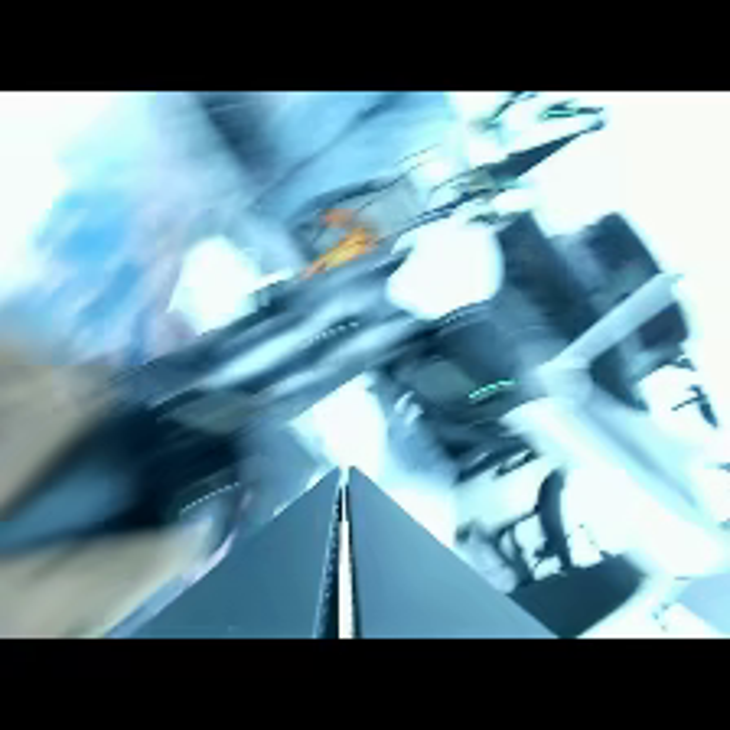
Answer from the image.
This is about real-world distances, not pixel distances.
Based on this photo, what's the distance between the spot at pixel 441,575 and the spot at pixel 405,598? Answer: Around 8 mm.
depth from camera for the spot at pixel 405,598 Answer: Around 133 mm.
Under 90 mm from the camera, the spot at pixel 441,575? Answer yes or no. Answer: No.
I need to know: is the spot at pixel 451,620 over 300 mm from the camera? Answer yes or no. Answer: No.
